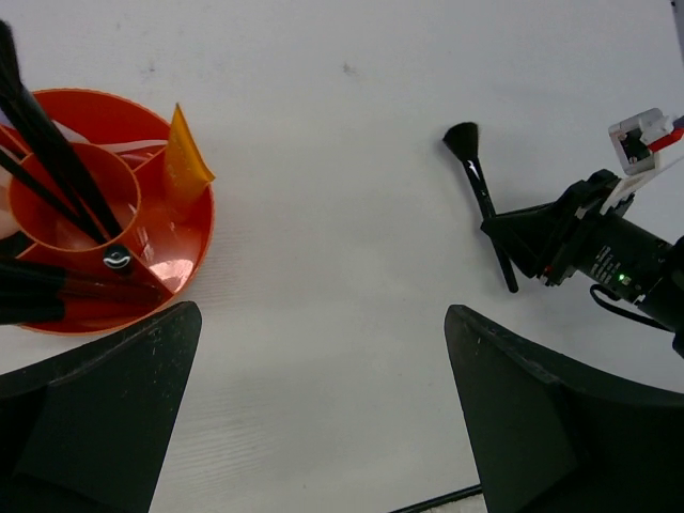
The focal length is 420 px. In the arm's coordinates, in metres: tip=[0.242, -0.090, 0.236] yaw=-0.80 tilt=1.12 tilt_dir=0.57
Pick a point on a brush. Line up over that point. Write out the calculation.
Brush: pixel (462, 138)
Going straight down, the gripper lands at: (233, 331)
Error right in the picture: about 0.229 m
Error up in the picture: about 0.211 m
Picture right, in the arm's axes = (cos(yaw), sin(yaw)) = (cos(-0.80), sin(-0.80)) = (0.697, -0.717)
Picture up, in the arm's axes = (-sin(yaw), cos(yaw)) = (0.717, 0.697)
Move = error right * picture right + error up * picture up = 0.229 * (0.697, -0.717) + 0.211 * (0.717, 0.697) = (0.311, -0.017) m
Target = tip + move = (0.242, -0.090) + (0.311, -0.017) = (0.553, -0.107) m
Distance to move = sqrt(0.311^2 + (-0.017)^2) = 0.311 m
Lined up before the move (within 0.02 m)? 0.311 >= 0.02, so no
